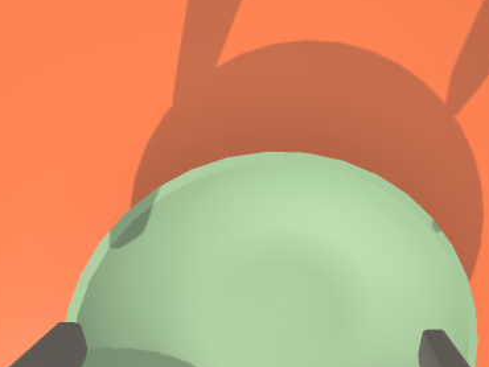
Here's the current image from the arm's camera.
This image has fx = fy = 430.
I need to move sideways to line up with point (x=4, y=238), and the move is 92 mm left.
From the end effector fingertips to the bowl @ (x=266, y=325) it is 52 mm.
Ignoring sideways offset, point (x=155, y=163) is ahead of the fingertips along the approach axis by 62 mm.
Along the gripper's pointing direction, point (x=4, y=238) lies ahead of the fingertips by 47 mm.
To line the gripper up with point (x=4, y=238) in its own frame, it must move 3 mm up.
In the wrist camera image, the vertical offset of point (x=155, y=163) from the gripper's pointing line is 25 mm up.
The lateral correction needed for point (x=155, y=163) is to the left.
